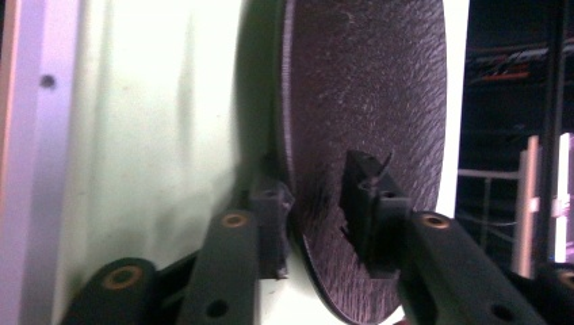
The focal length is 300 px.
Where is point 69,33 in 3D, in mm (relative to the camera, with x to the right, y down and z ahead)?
(-49, -29, 66)

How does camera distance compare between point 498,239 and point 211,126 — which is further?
point 498,239

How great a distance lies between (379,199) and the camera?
0.073 metres

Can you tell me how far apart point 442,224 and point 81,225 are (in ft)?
0.277

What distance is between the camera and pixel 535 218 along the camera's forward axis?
1.098 m

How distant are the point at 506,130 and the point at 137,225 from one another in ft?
6.221

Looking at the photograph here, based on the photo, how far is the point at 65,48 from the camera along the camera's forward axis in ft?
0.214

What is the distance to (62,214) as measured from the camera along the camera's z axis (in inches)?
2.64

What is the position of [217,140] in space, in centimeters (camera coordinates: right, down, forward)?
(-2.3, -0.7, 9.9)

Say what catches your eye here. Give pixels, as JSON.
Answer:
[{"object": "plate", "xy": [364, 88]}]

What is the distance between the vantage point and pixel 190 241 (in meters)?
0.079

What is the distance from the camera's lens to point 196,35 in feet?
0.298

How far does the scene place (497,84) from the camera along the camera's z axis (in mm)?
1631

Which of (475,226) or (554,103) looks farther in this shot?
(475,226)

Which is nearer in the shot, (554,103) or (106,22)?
(106,22)

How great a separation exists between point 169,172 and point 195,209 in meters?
0.014

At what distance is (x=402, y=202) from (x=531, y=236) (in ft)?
4.613

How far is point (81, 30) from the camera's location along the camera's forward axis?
6.7cm
